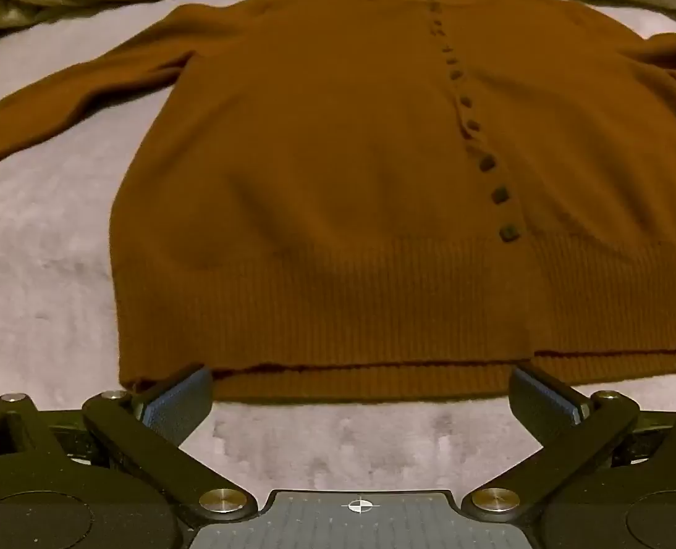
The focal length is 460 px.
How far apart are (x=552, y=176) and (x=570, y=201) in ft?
0.079

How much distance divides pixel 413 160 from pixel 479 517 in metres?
0.253

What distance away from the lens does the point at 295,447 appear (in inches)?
7.86

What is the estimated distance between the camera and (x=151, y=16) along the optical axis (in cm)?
50.5

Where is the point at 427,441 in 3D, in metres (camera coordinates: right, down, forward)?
(0.040, 0.076, 0.198)

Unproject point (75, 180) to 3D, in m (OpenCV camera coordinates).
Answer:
(-0.201, -0.070, 0.307)

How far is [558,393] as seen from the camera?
102mm

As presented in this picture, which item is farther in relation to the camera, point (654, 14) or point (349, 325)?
point (654, 14)

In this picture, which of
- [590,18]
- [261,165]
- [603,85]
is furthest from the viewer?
[590,18]

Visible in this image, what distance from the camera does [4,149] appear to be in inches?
13.08

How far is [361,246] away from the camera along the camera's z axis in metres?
0.249

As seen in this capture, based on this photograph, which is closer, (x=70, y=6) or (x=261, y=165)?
(x=261, y=165)

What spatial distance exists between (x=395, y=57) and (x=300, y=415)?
1.025ft

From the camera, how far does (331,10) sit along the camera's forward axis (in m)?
0.448

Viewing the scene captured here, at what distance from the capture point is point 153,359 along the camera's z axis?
0.216 m

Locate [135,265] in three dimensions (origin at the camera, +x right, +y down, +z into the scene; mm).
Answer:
(-113, -4, 241)

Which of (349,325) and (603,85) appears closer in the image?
(349,325)

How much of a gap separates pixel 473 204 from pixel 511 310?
7.0cm

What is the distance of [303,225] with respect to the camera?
0.855 feet

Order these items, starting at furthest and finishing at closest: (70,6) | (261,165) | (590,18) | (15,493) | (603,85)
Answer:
(70,6) → (590,18) → (603,85) → (261,165) → (15,493)

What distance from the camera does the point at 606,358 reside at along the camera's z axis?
211 mm

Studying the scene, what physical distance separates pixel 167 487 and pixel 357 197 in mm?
224

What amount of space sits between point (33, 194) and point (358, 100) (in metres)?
0.264
